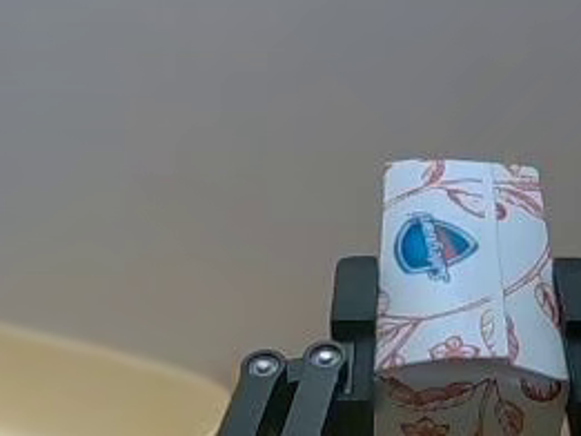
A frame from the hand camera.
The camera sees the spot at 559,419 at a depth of 153mm.
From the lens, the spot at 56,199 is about 553mm away.
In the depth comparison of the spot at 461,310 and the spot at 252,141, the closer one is the spot at 461,310.
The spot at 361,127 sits 444mm from the camera.
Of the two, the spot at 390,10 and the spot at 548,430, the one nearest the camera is the spot at 548,430.
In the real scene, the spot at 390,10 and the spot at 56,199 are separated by 247mm, point to point.
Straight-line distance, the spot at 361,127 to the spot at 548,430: 300mm.
